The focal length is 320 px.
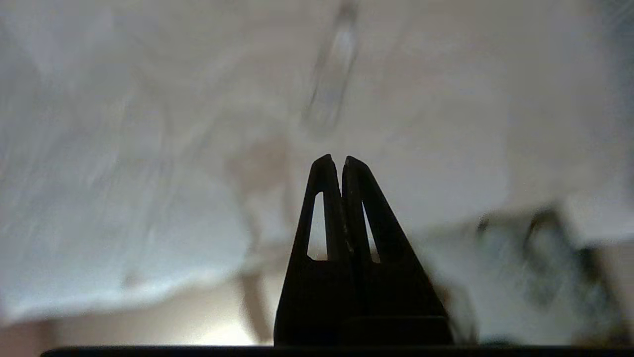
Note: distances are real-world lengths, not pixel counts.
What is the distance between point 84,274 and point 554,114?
1111 mm

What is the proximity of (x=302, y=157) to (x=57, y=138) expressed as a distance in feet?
2.457

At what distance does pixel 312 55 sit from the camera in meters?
0.613

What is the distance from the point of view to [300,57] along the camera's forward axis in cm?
62.2

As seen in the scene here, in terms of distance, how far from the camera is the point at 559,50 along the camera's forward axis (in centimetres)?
45.8

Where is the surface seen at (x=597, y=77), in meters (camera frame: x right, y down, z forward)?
(0.375, -0.138, 0.429)

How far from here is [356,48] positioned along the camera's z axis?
1.907 feet

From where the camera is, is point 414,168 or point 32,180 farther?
point 32,180

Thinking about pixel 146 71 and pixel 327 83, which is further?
pixel 146 71

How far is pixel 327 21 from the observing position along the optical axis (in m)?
0.601

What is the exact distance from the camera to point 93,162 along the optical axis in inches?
33.16

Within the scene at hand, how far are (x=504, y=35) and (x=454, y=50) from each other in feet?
0.243

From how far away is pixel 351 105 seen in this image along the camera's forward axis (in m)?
0.589

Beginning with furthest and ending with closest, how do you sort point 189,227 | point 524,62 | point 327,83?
point 189,227 > point 327,83 > point 524,62

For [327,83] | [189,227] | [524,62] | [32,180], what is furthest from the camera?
[32,180]

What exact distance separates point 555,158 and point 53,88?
1.192 meters

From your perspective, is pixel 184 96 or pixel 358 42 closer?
pixel 358 42

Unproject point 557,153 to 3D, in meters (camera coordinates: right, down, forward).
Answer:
(0.360, -0.040, 0.480)

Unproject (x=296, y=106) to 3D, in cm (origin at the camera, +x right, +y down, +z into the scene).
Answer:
(-4.0, -14.2, 62.7)

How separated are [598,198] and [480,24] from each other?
31.6 cm

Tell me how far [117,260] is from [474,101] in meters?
0.879

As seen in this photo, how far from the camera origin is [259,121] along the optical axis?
0.657 m

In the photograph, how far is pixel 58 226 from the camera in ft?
2.915
